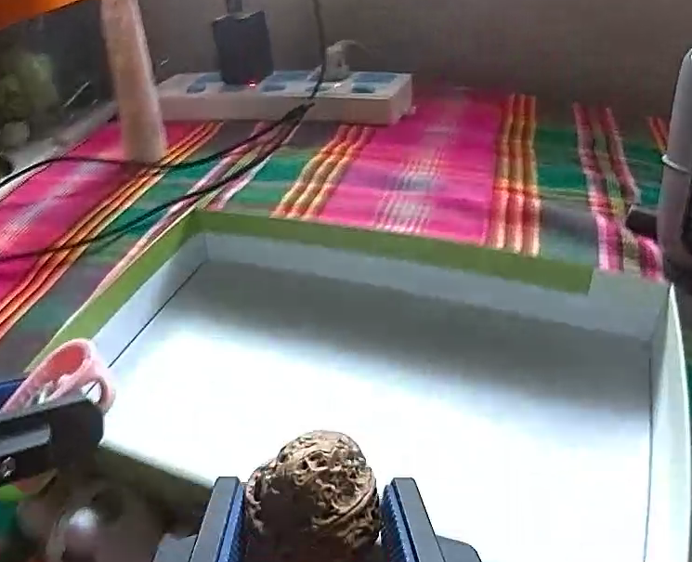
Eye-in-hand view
<question>Can you tell how far the surface at <13, 146> is from the camera?</question>
<answer>0.537 metres</answer>
<question>Can you tell how far the surface at <385, 194> is from the camera?</question>
<answer>0.363 metres</answer>
<question>Can you tell how far the surface at <443, 502> is from the camera?</question>
<answer>0.187 metres</answer>
<question>Can you tell how far the surface at <459, 132> is from the camera?</question>
<answer>0.450 metres</answer>
